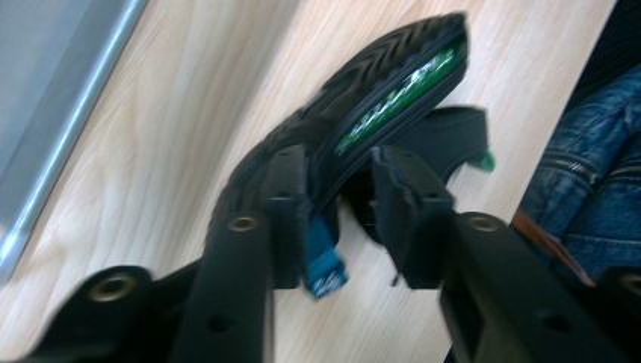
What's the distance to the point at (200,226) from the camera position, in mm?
205

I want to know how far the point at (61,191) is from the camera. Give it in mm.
200

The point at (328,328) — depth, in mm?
210

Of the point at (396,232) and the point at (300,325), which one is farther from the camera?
point at (300,325)

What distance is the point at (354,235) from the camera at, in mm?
212

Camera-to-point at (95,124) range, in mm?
202

